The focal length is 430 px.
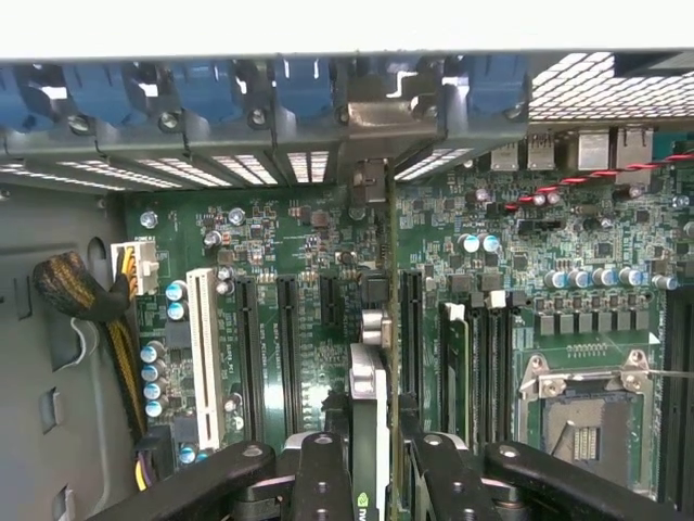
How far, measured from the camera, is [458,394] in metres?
0.208

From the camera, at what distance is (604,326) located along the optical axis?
21.9 cm

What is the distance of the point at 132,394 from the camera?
204 millimetres

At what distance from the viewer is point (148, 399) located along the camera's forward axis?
0.207m

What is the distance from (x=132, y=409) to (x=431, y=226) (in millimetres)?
172

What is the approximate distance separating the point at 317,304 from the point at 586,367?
148 mm

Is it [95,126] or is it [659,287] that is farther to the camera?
[659,287]

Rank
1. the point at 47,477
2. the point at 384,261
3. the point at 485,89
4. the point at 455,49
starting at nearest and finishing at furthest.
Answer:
the point at 455,49 → the point at 485,89 → the point at 47,477 → the point at 384,261

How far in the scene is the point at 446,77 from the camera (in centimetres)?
10.1

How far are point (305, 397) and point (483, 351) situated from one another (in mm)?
95

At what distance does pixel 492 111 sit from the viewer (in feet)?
0.327

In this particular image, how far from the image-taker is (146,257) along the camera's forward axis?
0.193m

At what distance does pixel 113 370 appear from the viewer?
197 millimetres

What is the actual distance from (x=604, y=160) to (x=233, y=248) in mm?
176

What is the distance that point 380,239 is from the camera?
21.4 cm

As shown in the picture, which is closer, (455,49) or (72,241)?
(455,49)

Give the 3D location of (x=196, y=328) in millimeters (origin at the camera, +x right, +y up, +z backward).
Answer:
(-70, -29, -200)

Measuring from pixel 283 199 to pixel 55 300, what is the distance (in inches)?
4.14

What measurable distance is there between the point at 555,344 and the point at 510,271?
4.7 cm

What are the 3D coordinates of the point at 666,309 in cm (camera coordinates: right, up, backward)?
(17.3, -2.4, -22.9)

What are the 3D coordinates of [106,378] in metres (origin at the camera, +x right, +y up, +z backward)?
(-0.108, -0.051, -0.191)

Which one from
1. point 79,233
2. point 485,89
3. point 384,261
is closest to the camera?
point 485,89
